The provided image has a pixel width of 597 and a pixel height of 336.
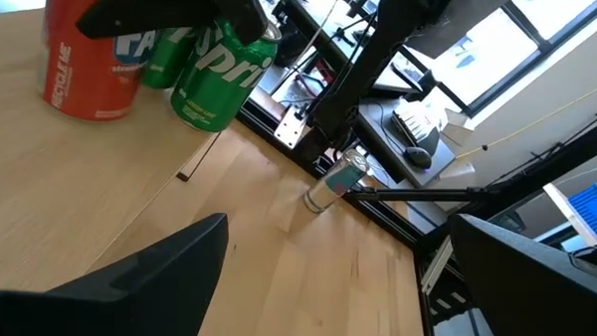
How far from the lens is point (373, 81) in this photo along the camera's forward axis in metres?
0.551

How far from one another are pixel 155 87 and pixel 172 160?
9.0 cm

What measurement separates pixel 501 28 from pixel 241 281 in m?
3.608

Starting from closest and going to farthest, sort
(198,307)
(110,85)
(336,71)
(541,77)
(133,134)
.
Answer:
(198,307) → (110,85) → (133,134) → (336,71) → (541,77)

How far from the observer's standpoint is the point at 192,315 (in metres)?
0.082

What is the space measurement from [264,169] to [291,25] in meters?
0.661

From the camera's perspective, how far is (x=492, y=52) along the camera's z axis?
3124mm

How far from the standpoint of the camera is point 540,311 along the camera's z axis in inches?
2.67

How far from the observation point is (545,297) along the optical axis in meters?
0.066

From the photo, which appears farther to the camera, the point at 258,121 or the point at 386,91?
the point at 386,91

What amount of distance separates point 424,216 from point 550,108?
3.015 meters

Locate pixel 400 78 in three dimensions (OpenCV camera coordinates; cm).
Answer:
(41.4, -36.4, 129.0)

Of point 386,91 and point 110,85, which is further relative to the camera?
point 386,91

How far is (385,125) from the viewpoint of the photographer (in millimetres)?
1022

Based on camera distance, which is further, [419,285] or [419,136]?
[419,136]

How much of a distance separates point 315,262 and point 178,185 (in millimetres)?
254

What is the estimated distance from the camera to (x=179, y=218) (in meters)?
0.437

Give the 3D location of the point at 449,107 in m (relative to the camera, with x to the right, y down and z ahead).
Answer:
(1.633, -0.650, 3.425)

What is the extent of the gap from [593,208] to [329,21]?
94.34 inches

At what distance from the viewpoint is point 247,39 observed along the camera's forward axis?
0.186 metres

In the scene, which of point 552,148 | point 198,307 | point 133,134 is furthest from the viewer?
point 552,148

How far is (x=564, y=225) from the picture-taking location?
274.4 cm

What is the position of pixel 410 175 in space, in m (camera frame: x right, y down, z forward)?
(0.320, 0.022, 0.910)
